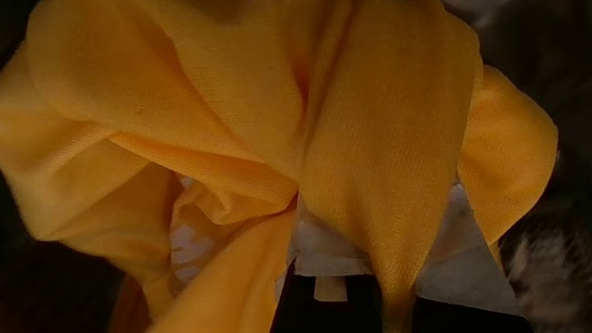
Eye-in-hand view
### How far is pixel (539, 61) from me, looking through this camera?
50.2 centimeters

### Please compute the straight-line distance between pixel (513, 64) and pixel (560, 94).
5.6 centimeters

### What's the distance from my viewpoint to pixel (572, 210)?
47.6 centimeters

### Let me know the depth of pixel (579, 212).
46.7 centimeters

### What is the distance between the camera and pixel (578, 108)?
49.6 centimeters

